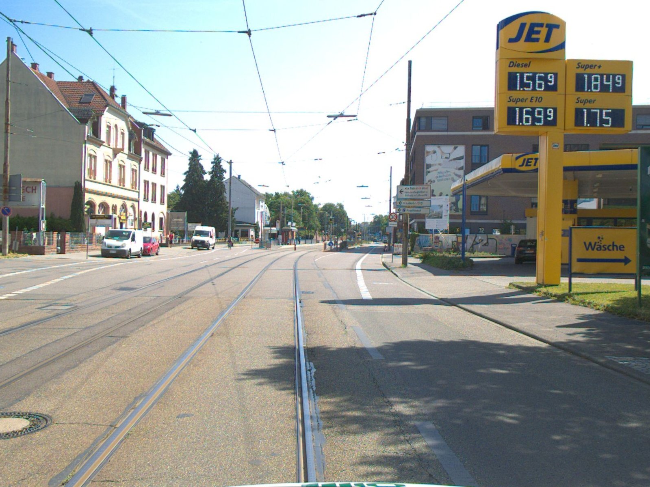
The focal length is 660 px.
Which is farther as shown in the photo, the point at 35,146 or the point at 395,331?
the point at 35,146

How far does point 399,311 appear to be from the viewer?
46.4 ft

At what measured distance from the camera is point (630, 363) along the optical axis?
8.33 metres

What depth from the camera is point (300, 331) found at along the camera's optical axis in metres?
10.8

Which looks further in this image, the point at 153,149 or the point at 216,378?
the point at 153,149

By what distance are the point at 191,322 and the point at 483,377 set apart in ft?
18.8

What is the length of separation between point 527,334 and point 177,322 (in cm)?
601

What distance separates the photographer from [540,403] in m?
6.22

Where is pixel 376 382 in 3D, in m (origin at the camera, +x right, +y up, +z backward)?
(0.55, -1.41, -7.00)

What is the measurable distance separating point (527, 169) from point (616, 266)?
50.3ft

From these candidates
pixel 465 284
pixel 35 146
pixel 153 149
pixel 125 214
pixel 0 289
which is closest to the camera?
pixel 0 289

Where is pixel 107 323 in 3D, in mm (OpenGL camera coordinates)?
(-3649, -1287, -10997)

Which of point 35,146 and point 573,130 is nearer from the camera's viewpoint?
point 573,130

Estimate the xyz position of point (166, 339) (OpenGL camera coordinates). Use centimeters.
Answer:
(-229, -133, -946)

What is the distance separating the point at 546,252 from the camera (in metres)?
19.9

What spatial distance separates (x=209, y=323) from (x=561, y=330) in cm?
603

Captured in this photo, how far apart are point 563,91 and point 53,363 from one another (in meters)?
16.4

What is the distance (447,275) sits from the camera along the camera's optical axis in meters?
28.5

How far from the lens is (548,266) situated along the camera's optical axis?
19.8m

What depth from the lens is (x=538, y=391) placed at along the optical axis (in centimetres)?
665

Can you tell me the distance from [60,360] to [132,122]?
68.3m

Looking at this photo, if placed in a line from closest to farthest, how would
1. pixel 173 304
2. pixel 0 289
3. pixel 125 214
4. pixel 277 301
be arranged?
pixel 173 304, pixel 277 301, pixel 0 289, pixel 125 214

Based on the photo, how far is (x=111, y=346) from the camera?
28.5ft
